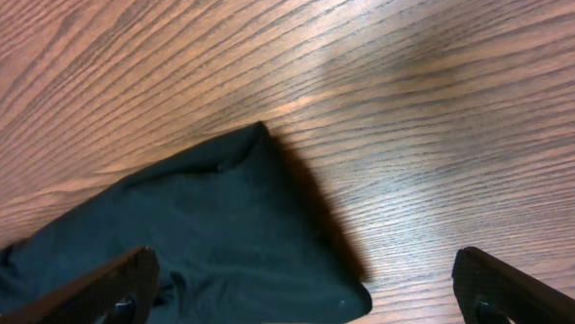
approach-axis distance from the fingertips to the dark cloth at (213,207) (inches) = 5
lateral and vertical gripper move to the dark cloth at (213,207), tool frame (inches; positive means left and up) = [3, -3]
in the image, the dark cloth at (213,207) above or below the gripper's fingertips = above
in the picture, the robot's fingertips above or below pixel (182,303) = above
